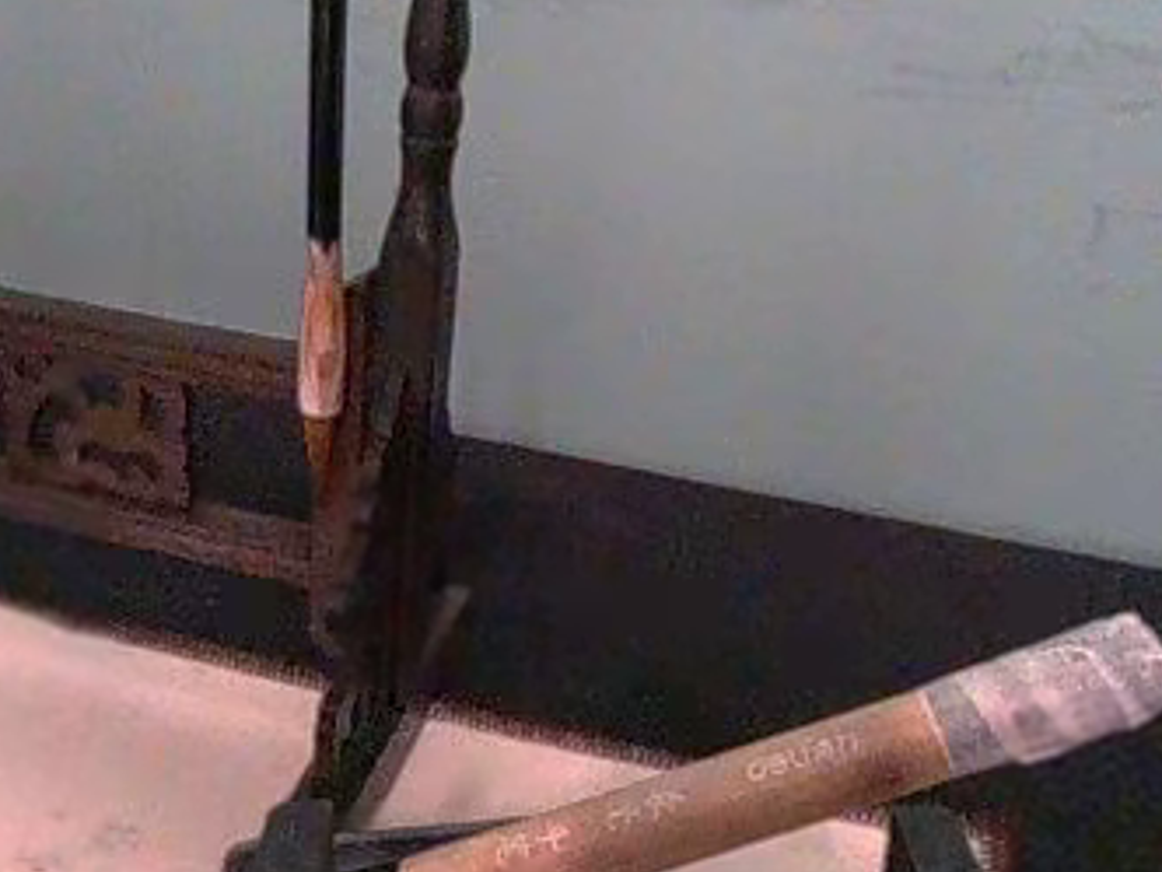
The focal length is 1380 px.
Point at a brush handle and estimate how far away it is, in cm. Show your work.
Location: (1034, 705)
Edges: (774, 737), (803, 823)
Size in the image = sqrt((803 - 774)**2 + (823 - 737)**2) = 91 px
Real size ~ 1.2 cm
Distance = focal length * real size / size in the image = 1380 * 1.2 / 91 = 18.2 cm
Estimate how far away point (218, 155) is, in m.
0.479
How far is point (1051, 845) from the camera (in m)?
0.331
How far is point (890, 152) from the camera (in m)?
0.422
